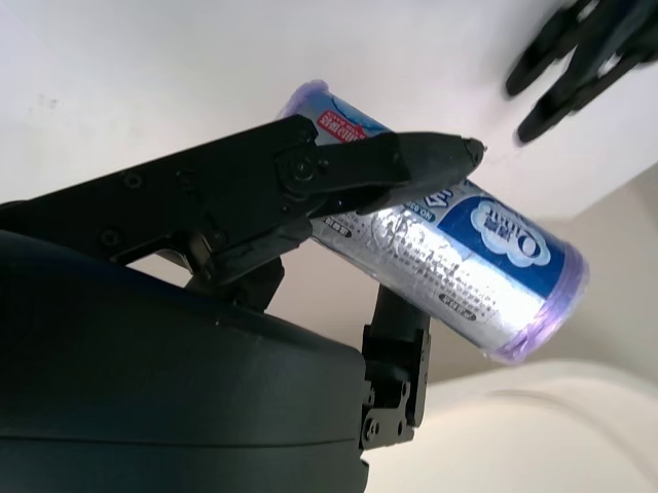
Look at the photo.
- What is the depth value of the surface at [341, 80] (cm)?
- around 36.5 cm
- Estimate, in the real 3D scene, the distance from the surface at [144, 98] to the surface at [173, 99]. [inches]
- around 0.9 in
